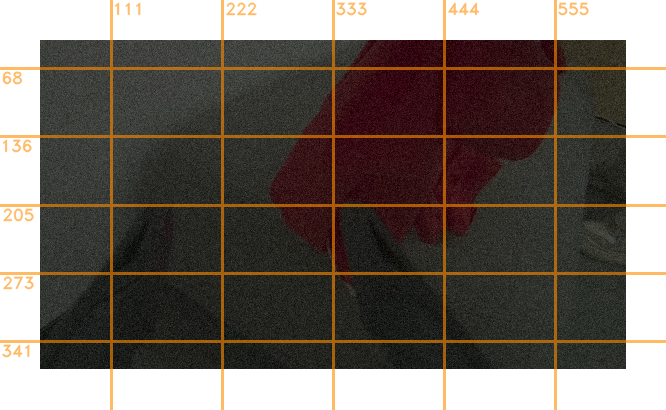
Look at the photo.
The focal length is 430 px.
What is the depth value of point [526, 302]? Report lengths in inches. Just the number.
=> 18.1
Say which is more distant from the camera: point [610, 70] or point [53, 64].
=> point [610, 70]
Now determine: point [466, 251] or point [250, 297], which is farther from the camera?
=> point [250, 297]
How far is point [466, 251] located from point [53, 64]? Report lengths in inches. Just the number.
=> 19.6
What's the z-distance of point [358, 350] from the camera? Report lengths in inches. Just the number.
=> 19.7
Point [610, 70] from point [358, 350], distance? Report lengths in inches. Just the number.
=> 71.8
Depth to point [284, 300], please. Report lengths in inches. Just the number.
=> 20.7
